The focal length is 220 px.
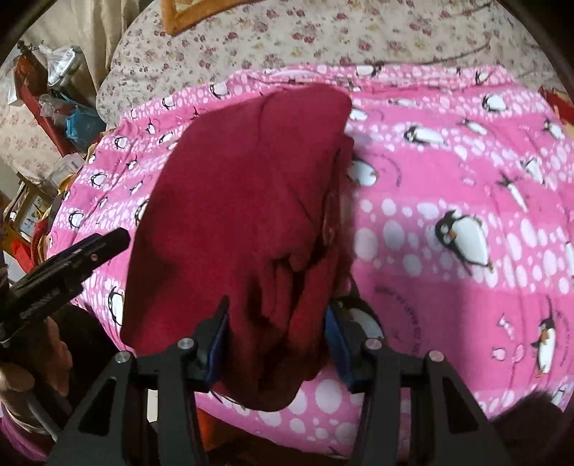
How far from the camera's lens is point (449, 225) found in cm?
12.9

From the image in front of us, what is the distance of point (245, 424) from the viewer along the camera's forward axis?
138 mm

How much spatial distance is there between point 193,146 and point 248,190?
0.10 m

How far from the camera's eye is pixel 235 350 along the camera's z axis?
9.0cm

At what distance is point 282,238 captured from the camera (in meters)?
0.10

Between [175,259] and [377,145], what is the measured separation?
22.8 centimetres

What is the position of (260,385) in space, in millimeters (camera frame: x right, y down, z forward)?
(-8, 67, 89)

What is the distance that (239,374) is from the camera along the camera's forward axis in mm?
86

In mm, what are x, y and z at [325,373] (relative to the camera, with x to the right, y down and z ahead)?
(32, 86, 126)

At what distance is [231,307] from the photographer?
101 millimetres

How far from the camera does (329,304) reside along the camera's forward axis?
105 millimetres

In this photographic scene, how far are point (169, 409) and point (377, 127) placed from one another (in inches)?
12.20

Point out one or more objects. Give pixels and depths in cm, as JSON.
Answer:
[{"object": "garment", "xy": [244, 200], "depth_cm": 13.3}]

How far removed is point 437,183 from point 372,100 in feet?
0.78

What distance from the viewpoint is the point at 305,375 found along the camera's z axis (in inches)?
4.07

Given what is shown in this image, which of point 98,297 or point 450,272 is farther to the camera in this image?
point 98,297

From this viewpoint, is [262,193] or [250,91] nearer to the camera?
[262,193]

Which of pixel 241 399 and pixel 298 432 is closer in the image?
pixel 241 399
